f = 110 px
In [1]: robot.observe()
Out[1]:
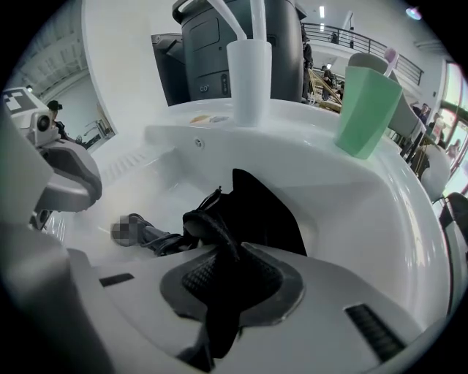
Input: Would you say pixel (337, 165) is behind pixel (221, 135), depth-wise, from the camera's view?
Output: No.
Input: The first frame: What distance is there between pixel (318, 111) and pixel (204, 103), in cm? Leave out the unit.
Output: 25.5
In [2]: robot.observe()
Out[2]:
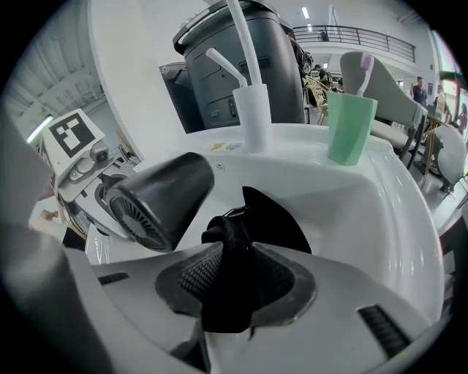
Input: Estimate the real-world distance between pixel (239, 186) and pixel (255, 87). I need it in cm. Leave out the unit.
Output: 19.5
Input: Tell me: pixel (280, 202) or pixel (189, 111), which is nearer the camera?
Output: pixel (280, 202)
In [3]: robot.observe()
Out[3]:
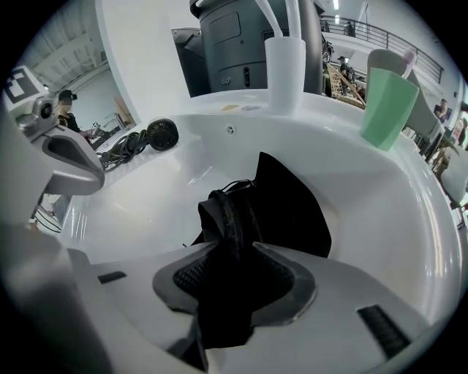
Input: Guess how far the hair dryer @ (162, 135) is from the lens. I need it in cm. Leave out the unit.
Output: 20.4
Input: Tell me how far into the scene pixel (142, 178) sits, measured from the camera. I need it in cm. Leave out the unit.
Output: 19.4
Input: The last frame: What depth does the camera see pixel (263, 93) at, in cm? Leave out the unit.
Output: 19.6
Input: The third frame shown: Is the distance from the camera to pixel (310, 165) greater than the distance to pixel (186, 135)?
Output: No.
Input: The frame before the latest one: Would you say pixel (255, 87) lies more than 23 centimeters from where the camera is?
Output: No.
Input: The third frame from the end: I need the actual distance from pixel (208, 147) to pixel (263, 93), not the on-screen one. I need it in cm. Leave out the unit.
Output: 12.5
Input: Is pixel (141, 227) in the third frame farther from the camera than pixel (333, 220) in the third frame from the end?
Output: Yes.
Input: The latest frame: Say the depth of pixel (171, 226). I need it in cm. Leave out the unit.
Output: 20.6
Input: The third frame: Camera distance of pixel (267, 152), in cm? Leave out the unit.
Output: 18.6
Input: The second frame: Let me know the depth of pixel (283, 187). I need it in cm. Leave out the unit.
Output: 18.9
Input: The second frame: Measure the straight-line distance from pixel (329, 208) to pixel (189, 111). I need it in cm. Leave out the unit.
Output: 95.4
